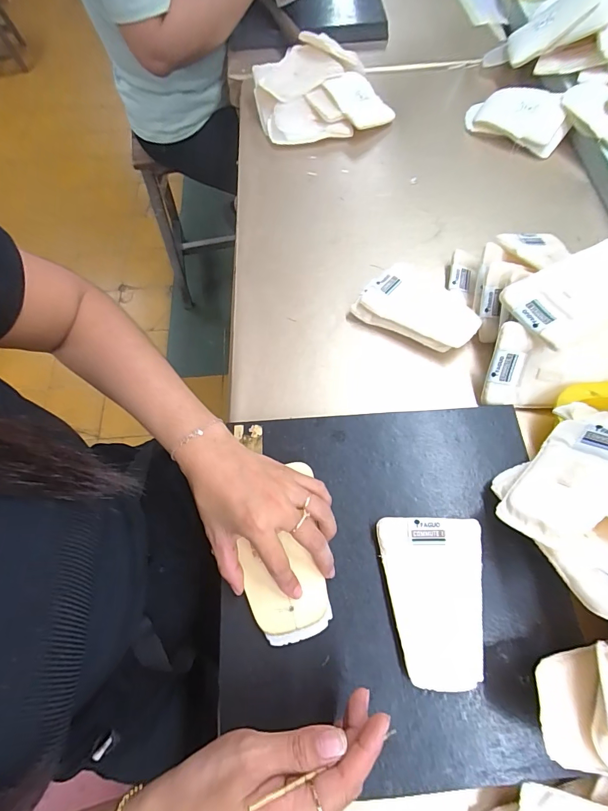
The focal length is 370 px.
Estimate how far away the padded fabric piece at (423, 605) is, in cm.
32.2
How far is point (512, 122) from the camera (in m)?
0.58
